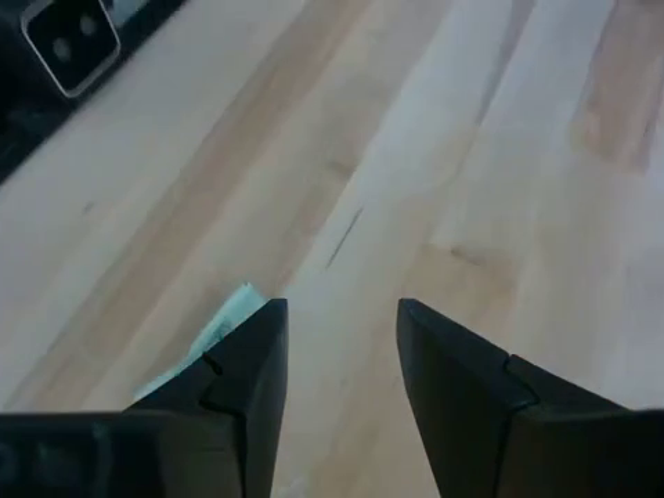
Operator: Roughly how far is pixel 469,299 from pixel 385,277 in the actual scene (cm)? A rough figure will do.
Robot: 4
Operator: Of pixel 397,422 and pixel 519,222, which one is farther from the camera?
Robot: pixel 519,222
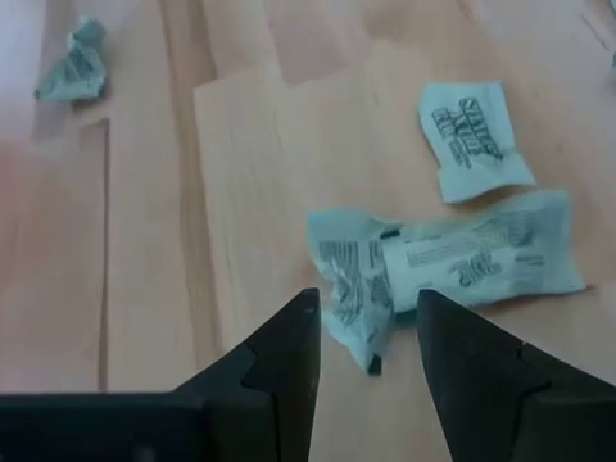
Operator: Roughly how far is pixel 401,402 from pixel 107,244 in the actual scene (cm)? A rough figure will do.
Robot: 13
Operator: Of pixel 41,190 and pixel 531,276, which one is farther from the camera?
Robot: pixel 41,190
